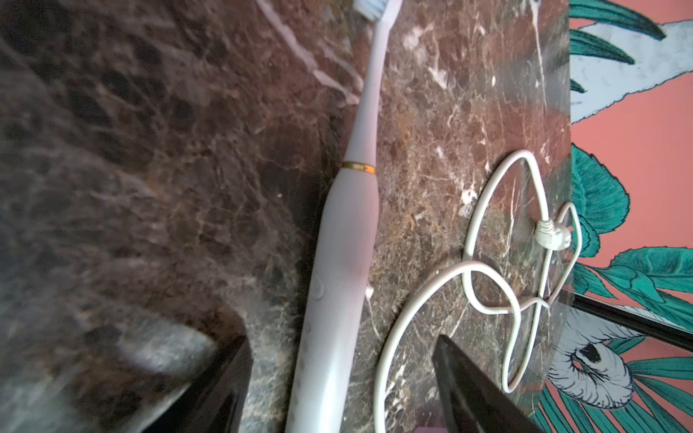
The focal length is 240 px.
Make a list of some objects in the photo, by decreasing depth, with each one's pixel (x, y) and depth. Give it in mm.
white power cable: [552, 235], 303 mm
white electric toothbrush: [348, 229], 91 mm

